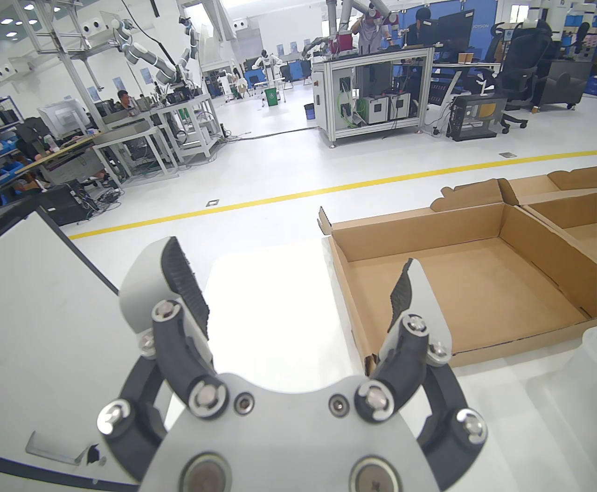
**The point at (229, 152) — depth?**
349.0 centimetres

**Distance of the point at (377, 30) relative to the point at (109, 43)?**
353.8 centimetres

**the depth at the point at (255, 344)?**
31.9 centimetres

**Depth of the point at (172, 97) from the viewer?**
296.4 centimetres

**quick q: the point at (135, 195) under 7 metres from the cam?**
yes

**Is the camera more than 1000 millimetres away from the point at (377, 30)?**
yes

